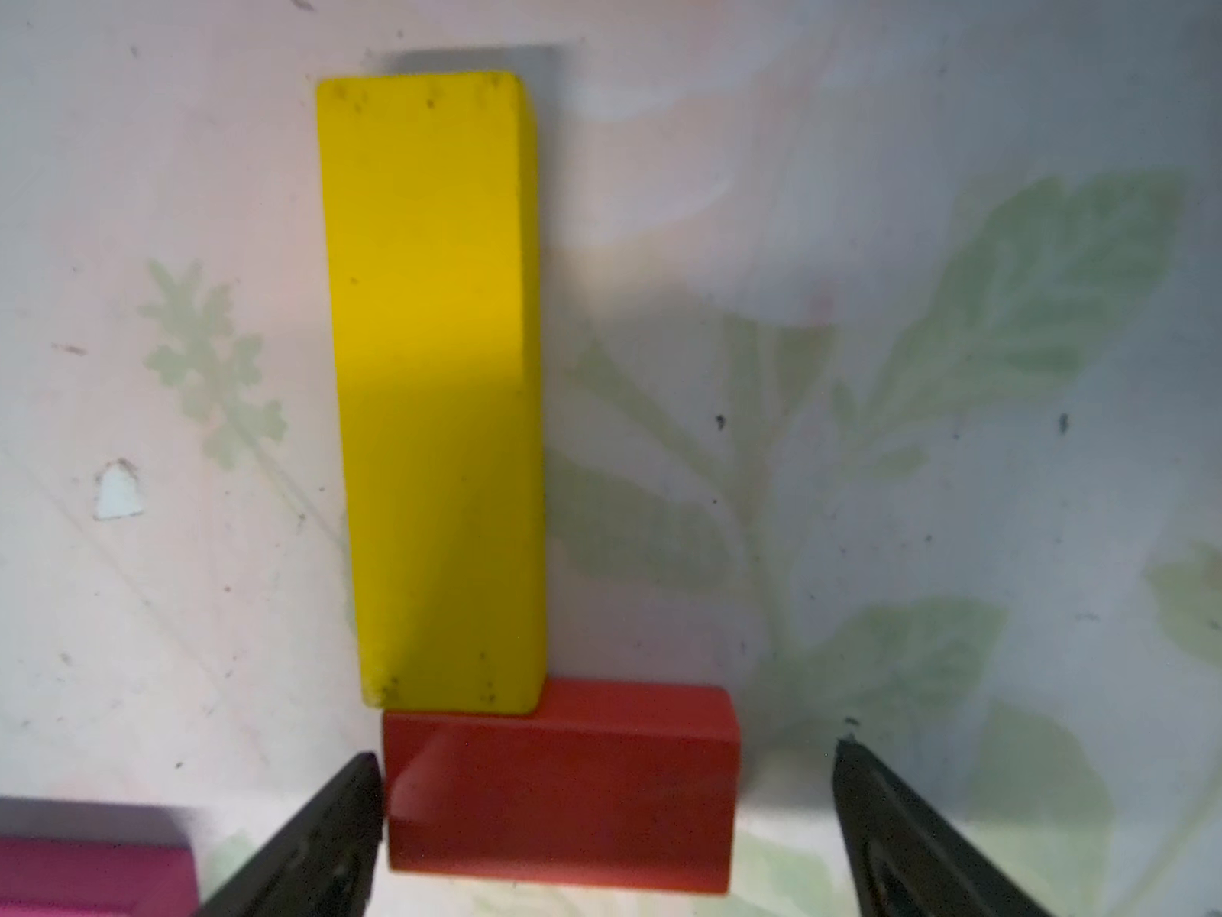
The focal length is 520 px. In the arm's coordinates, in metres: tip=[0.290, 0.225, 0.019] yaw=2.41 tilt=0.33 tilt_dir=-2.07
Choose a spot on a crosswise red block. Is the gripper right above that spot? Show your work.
Crosswise red block: pixel (561, 795)
Where the gripper would land: (594, 764)
Offset right in the picture ≈ -0.005 m
Offset up in the picture ≈ 0.001 m
Picture right, in the arm's axes = (cos(yaw), sin(yaw)) = (cos(2.41), sin(2.41)) = (-0.744, 0.668)
Picture up, in the arm's axes = (-sin(yaw), cos(yaw)) = (-0.668, -0.744)
Move = offset right × picture right + offset up × picture up = -0.005 × (-0.744, 0.668) + 0.001 × (-0.668, -0.744) = (0.003, -0.004) m
Target = tip + move = (0.290, 0.225) + (0.003, -0.004) = (0.293, 0.221) m
Length of the move = √(0.003² + (-0.004)²) = 0.005 m
Lined up (within 0.02 m)? 0.005 < 0.02, so yes
